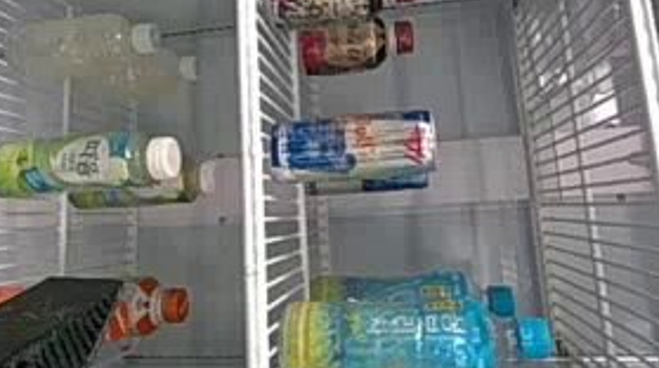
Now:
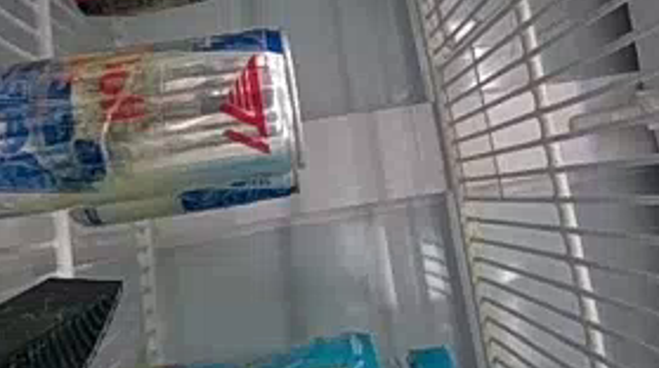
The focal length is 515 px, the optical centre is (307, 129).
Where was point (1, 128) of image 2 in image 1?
[318, 146]
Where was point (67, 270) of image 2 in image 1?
[302, 215]
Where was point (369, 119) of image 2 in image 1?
[476, 144]
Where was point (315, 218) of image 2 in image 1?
[434, 208]
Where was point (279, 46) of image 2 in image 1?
[428, 118]
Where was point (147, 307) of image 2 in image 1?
[322, 252]
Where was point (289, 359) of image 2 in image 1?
[415, 278]
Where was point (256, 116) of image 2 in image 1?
[417, 148]
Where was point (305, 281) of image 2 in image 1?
[424, 250]
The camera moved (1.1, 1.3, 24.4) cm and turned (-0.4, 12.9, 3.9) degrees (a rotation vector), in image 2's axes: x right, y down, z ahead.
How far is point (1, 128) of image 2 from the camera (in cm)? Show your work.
Same point in image 1: (318, 146)
Lens distortion: small
Without the rotation = (318, 146) rotated by (0.4, -12.9, -3.9) degrees = (202, 146)
Parallax in x = 202 - 1 = 201 px
Pixels from centre = 202 - 307 = -105 px
Depth = (focal length · move right - pixels from centre · move ahead) / parallax = (515 · 1.1 - (-105) · 24.4) / 201 = (566.5 - (-2562)) / 201 = 3128.5 / 201 = 15.6 cm
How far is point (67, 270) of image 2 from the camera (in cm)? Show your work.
Same point in image 1: (302, 215)
Lens distortion: small
Without the rotation = (302, 215) rotated by (0.4, -12.9, -3.9) degrees = (190, 218)
Parallax in x = 190 - 67 = 123 px
Pixels from centre = 190 - 307 = -117 px
Depth = (focal length · move right - pixels from centre · move ahead) / parallax = (515 · 1.1 - (-117) · 24.4) / 123 = (566.5 - (-2854.8)) / 123 = 3421.3 / 123 = 27.8 cm
